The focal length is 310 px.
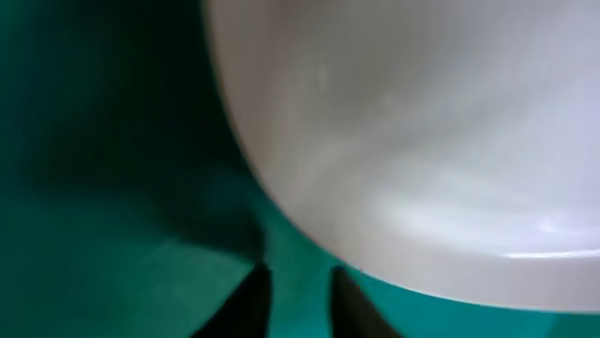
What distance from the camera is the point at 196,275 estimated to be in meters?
0.10

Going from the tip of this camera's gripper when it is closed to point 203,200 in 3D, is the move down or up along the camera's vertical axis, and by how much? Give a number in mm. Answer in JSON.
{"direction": "up", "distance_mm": 25}

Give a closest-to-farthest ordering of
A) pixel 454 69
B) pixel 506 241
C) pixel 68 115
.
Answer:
pixel 68 115, pixel 454 69, pixel 506 241

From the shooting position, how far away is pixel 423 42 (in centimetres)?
9.1

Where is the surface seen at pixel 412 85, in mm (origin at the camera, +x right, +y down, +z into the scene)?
(35, -26, 95)

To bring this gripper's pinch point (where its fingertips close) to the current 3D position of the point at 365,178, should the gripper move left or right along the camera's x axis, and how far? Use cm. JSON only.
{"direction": "right", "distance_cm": 2.3}

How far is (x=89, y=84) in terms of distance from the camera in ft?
0.24

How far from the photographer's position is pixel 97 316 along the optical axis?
9.8 centimetres

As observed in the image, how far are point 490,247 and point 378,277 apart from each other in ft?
0.18

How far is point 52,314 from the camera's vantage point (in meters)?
0.09

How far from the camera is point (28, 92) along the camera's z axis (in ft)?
0.23

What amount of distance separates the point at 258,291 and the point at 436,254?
88mm

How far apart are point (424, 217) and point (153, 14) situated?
0.369 ft

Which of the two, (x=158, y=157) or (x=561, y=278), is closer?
(x=158, y=157)

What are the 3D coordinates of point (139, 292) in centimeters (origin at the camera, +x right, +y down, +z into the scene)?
(-5.3, 4.0, 9.8)

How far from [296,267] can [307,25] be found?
0.08m

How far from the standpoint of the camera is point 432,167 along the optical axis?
0.11m

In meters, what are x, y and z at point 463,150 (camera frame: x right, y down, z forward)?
(0.060, -0.007, 0.113)

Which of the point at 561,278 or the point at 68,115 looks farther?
the point at 561,278

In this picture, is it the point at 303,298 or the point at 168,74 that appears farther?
the point at 303,298

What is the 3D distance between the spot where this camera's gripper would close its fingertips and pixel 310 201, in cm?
2.5

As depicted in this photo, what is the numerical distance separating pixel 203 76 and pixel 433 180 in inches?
3.49

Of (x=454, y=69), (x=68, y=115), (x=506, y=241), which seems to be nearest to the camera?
(x=68, y=115)

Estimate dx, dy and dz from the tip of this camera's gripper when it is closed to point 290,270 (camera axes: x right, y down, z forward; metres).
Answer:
(-0.003, 0.002, 0.013)

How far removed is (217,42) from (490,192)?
11.8 centimetres

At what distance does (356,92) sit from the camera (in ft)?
0.30

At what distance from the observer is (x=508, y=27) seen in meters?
0.09
